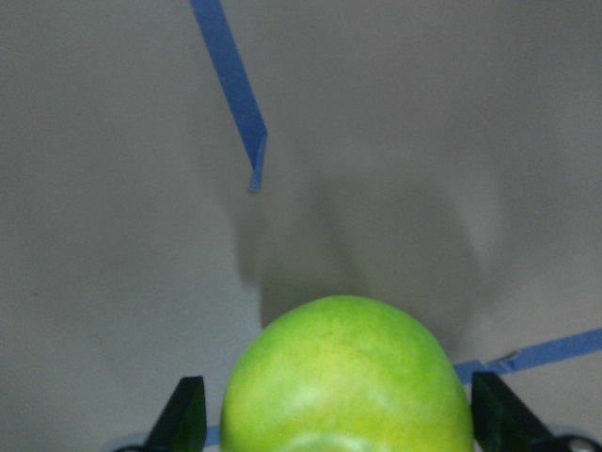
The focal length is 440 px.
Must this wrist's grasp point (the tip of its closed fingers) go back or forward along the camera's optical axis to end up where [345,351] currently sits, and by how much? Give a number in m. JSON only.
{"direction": "back", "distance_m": 0.028}

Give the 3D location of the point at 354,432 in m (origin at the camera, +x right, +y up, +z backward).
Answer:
(0.014, -0.058, -0.123)

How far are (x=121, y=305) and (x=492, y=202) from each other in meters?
0.153

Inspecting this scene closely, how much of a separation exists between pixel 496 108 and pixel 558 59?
0.024m

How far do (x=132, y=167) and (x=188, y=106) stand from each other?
3.3 cm

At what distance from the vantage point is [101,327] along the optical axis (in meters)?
0.188

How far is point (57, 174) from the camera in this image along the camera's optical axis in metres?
0.171

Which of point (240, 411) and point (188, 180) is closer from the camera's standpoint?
point (240, 411)

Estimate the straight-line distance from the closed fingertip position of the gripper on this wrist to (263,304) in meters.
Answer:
0.042

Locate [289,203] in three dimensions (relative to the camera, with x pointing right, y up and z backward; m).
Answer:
(-0.005, 0.008, -0.165)

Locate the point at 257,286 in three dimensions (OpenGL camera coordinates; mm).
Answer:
(-18, -24, -175)

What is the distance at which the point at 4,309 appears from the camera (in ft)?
0.625

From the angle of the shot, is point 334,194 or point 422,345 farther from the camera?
point 334,194

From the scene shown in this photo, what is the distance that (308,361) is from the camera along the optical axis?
5.21 inches

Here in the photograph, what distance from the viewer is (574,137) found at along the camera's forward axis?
14.9 centimetres

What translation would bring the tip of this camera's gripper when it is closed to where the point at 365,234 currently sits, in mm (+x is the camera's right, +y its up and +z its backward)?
(12, 54, -5)

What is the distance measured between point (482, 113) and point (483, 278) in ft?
0.199

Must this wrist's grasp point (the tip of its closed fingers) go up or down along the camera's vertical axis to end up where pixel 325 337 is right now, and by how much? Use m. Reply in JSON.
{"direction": "up", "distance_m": 0.023}

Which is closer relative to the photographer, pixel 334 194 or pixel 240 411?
pixel 240 411

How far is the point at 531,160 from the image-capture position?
15.2 centimetres

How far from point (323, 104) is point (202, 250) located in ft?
0.239

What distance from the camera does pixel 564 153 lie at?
0.494 feet

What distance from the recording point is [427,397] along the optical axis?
0.128 m

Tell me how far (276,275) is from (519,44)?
0.118m

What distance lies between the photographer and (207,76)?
15.5 centimetres
